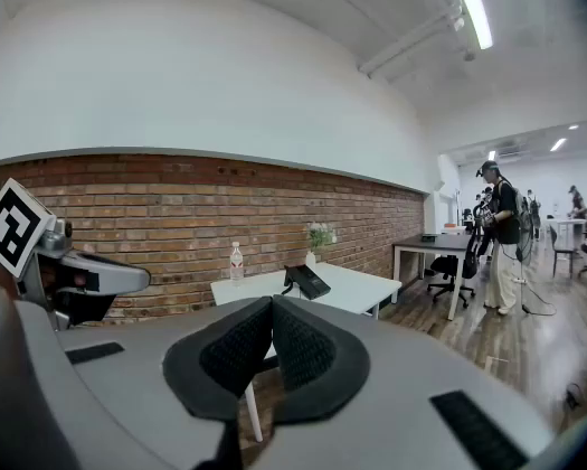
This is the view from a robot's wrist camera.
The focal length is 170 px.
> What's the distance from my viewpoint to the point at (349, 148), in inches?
It's roughly 48.5 inches from the lens.
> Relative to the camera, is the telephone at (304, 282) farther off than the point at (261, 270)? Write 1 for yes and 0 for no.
0
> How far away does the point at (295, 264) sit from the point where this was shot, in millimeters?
It's roughly 1173 millimeters from the lens.
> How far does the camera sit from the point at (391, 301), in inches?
79.8 inches.
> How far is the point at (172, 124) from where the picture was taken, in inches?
22.7 inches, roughly.
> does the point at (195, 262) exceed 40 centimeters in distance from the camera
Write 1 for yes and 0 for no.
1
